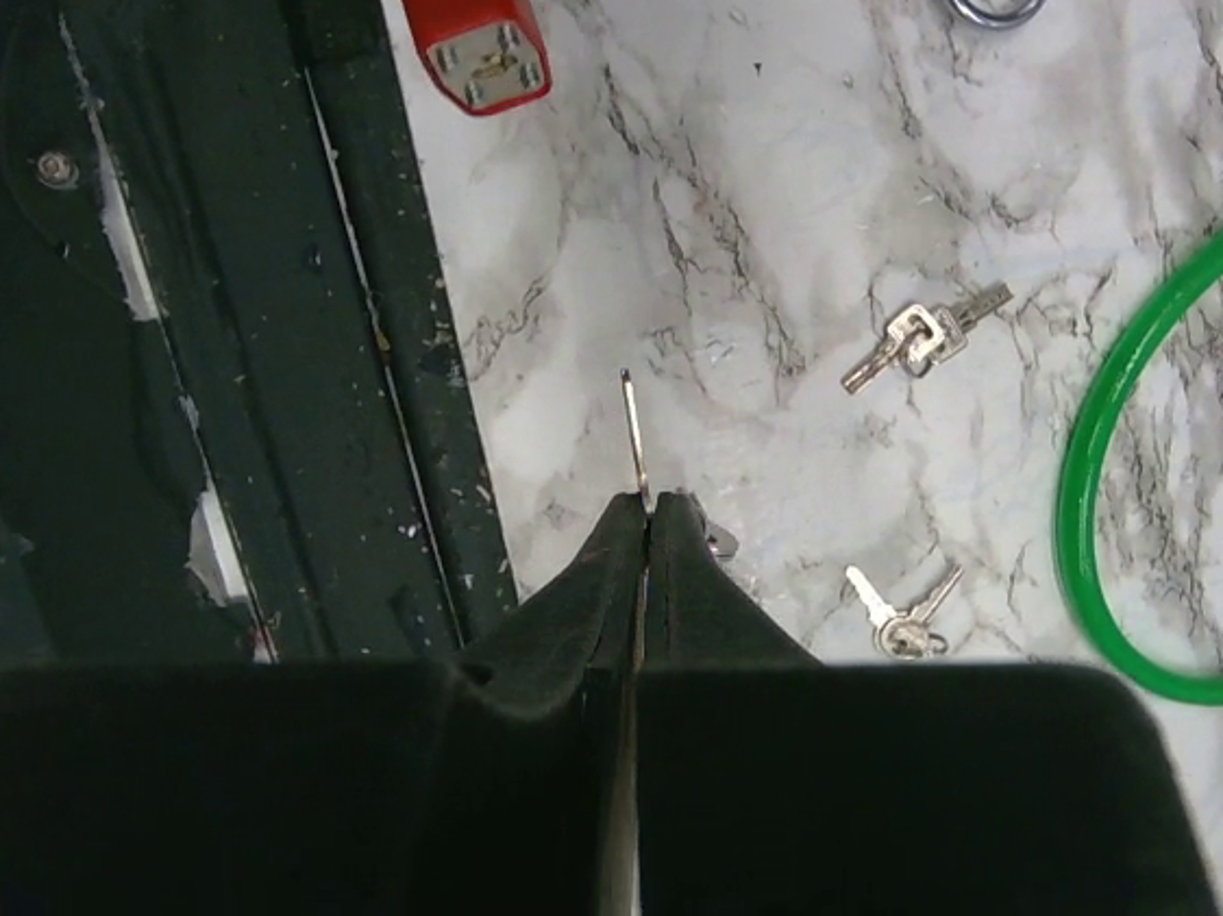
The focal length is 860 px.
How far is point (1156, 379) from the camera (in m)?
0.342
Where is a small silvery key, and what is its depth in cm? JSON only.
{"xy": [923, 338], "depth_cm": 31.5}
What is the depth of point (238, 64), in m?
0.264
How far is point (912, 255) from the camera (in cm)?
31.4
